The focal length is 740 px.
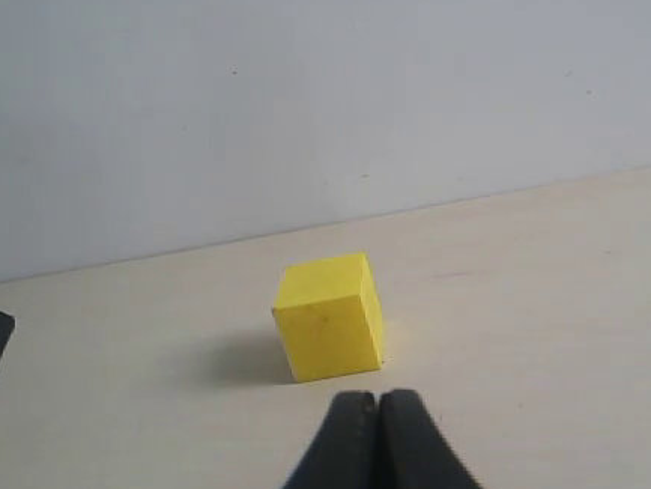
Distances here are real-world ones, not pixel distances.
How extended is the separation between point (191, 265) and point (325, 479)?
0.62 metres

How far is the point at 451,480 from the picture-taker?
88 mm

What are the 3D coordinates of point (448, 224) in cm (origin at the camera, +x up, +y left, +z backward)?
(1.7, -10.6, -63.1)

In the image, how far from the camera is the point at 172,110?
66.9 cm

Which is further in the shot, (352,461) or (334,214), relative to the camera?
(334,214)

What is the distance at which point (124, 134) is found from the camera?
0.69 m

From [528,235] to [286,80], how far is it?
246mm

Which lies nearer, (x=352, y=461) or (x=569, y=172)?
(x=352, y=461)

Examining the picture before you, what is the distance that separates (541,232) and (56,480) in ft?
1.25

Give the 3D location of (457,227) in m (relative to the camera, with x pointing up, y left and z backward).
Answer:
(0.014, -0.112, -0.621)

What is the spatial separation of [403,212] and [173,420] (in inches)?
11.84

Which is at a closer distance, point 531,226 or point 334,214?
point 531,226

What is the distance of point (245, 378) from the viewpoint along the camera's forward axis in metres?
0.49

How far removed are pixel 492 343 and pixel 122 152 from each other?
0.40 m

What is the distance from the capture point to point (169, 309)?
622 mm

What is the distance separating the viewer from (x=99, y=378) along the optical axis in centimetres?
54.5

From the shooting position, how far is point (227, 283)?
0.64m

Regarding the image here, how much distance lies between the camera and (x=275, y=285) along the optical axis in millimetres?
615

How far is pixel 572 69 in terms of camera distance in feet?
2.00

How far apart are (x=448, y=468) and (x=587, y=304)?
40.7 cm

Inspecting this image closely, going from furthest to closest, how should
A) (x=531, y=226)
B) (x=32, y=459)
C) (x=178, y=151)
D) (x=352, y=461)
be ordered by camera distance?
1. (x=178, y=151)
2. (x=531, y=226)
3. (x=32, y=459)
4. (x=352, y=461)

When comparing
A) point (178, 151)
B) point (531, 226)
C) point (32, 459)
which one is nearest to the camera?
point (32, 459)

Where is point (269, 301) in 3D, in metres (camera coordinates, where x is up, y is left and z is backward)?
(-0.045, 0.044, -0.591)
